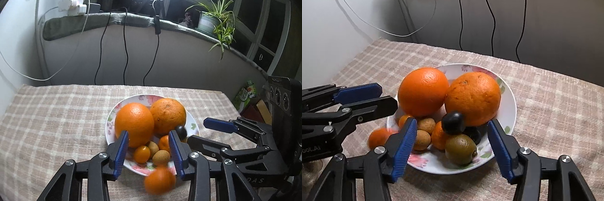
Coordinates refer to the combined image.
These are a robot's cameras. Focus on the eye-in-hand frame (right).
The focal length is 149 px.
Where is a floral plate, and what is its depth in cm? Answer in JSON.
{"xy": [513, 105], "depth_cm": 17.6}
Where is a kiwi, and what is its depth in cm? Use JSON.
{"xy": [461, 149], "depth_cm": 13.4}
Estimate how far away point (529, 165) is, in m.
0.061
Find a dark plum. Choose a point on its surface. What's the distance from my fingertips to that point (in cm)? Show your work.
Where the fingertips would meet: pixel (452, 124), depth ≈ 12.9 cm
Dark plum: pixel (453, 122), depth ≈ 14.7 cm
Ahead = object depth - fingertip depth = 14.7 - 12.9 = 1.8 cm
Right of the fingertips ≈ 0.2 cm
Down from the fingertips ≈ 0.3 cm
Total distance = sqrt(ahead^2 + right^2 + down^2) = sqrt(1.8^2 + 0.2^2 + 0.3^2) = 1.8 cm
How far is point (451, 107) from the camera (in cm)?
17.0
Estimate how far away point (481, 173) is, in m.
0.151
